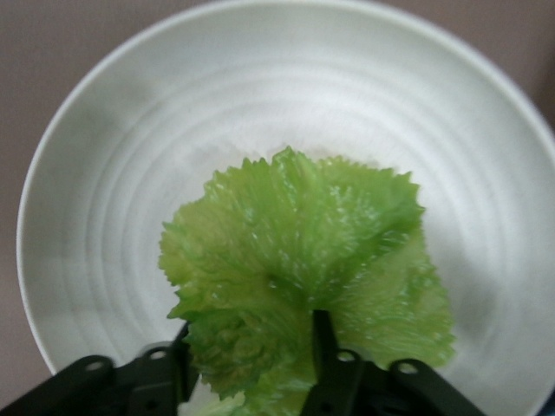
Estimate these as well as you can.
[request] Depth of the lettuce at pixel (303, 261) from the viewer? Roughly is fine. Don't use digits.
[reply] Thirteen centimetres
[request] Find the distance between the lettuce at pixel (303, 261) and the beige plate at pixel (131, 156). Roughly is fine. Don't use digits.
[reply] Eight centimetres
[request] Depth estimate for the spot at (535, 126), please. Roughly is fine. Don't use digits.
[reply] Eleven centimetres
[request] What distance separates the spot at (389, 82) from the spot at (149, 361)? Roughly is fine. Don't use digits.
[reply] Thirteen centimetres
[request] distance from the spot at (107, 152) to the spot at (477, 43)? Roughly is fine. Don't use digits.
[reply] Fifteen centimetres
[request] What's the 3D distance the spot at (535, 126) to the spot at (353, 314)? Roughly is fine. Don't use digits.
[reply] Nine centimetres
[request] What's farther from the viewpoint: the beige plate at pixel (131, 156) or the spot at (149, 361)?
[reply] The beige plate at pixel (131, 156)
